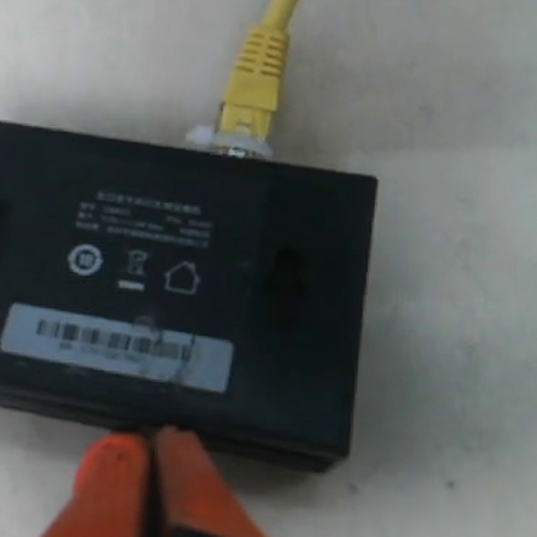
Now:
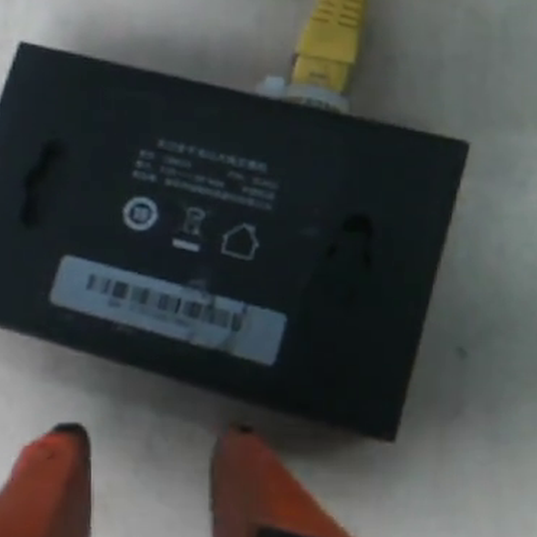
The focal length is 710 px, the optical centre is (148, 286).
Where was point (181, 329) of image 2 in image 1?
moved
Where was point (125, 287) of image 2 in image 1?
moved
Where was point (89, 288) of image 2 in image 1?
moved
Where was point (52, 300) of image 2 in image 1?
moved
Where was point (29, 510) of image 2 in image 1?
on the gripper
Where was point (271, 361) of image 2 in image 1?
moved
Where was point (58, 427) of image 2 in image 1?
on the gripper
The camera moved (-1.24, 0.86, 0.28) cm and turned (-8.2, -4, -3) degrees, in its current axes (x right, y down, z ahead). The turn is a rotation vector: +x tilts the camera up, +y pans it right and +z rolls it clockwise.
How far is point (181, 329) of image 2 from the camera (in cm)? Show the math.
Same point in image 1: it moved, so can't triangulate
Depth ≈ 11.7 cm
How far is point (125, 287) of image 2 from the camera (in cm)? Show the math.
Same point in image 1: it moved, so can't triangulate
Depth ≈ 12.0 cm
